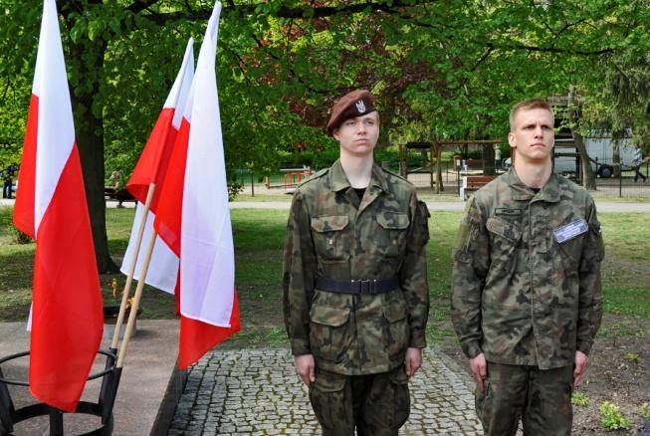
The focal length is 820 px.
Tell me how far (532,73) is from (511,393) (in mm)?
9312

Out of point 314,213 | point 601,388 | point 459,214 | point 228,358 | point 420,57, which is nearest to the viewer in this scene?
point 314,213

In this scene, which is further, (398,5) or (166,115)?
(398,5)

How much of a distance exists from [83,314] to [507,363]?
1923 mm

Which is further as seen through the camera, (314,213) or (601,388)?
(601,388)

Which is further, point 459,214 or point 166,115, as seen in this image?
point 459,214

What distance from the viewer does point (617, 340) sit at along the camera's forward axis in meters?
7.94

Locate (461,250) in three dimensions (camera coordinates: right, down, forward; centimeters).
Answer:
(64, 15, 382)

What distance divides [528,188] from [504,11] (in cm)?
841

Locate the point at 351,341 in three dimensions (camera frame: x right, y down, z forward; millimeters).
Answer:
(123, 565, 3717)

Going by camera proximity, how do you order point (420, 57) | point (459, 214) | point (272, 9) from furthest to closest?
point (459, 214) > point (420, 57) > point (272, 9)

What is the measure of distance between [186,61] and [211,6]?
8.25 m

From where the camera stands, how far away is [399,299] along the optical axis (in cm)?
379

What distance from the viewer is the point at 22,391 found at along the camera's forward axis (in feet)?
17.5

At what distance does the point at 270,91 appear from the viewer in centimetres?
1113

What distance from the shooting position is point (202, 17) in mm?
11094

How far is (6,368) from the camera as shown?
18.6ft

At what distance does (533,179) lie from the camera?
3.78 meters

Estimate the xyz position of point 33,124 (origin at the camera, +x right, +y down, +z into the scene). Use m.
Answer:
(-1.33, -0.42, 3.71)

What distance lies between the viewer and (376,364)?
369cm

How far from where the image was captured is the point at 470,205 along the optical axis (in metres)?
3.84

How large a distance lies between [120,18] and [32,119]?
6237mm
